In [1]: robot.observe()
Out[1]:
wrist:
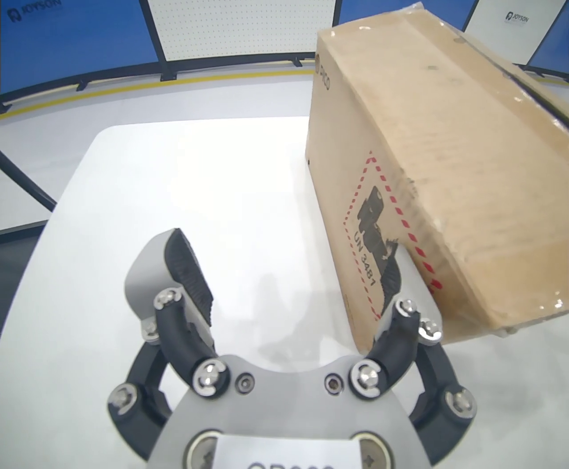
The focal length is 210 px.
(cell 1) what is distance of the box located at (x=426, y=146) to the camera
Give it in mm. It's about 116 mm away.
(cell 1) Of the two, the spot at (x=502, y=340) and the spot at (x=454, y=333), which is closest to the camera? Looks like the spot at (x=454, y=333).
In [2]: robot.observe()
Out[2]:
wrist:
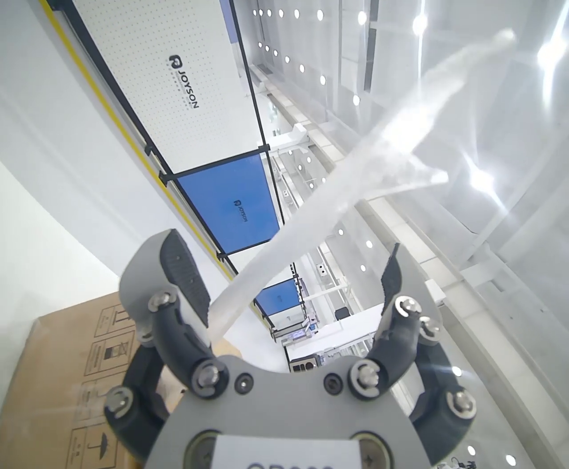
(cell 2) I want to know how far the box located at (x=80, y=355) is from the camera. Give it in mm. It's about 192 mm away.
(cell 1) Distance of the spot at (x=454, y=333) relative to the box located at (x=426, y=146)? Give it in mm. Just about 98 mm.
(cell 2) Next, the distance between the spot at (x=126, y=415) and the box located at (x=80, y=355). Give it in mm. Best guess: 210 mm.
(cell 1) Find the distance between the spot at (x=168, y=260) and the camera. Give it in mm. Roughly 91 mm from the viewpoint.
